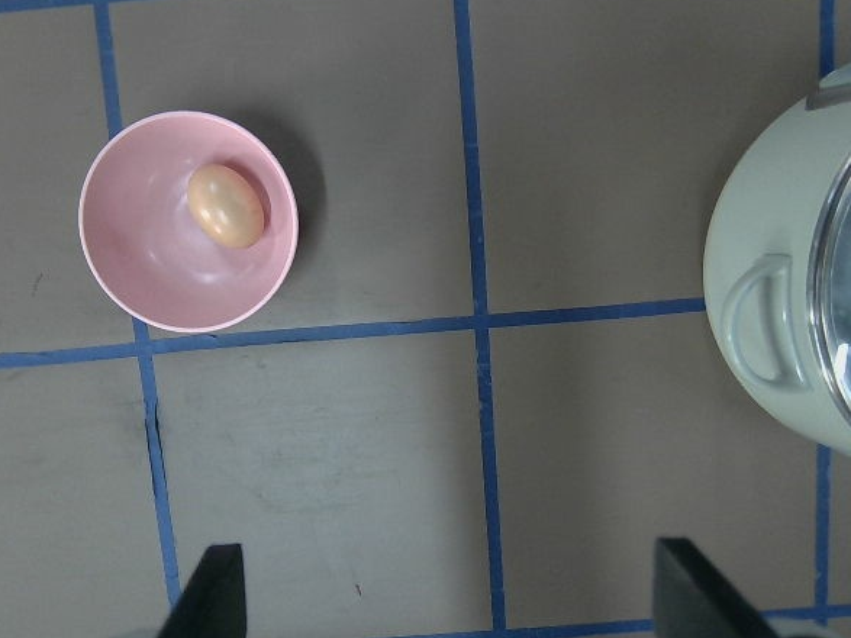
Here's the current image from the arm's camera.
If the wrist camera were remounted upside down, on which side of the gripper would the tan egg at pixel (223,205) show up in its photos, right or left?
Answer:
right
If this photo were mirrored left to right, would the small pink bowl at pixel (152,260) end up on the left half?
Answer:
no
